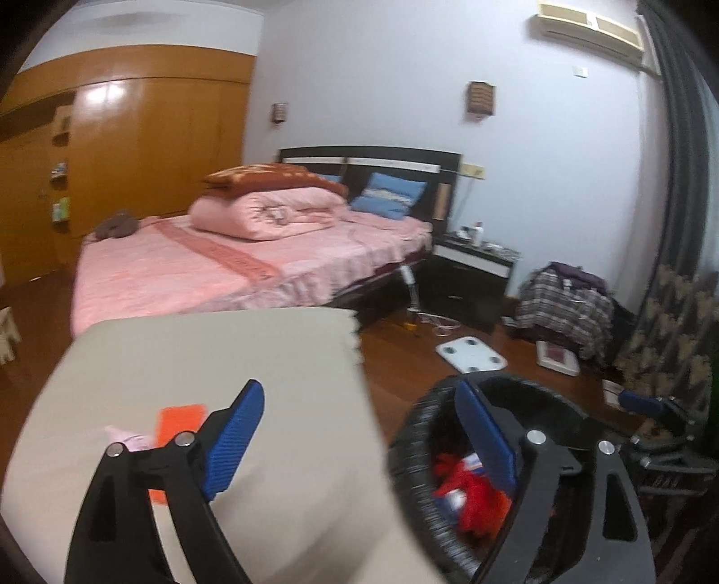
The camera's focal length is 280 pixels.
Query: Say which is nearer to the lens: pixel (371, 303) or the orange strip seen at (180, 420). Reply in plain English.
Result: The orange strip seen at (180, 420) is closest.
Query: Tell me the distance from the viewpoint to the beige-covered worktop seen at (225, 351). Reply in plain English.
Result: It's roughly 0.40 metres from the lens.
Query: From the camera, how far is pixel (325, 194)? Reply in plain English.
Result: About 1.38 metres.
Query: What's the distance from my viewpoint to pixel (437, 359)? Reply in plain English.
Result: Roughly 1.27 metres from the viewpoint.
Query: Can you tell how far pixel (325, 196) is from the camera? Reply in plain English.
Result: I'd estimate 1.39 metres.
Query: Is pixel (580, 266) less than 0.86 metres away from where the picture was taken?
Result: No.
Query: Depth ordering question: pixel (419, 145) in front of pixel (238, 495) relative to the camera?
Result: No.
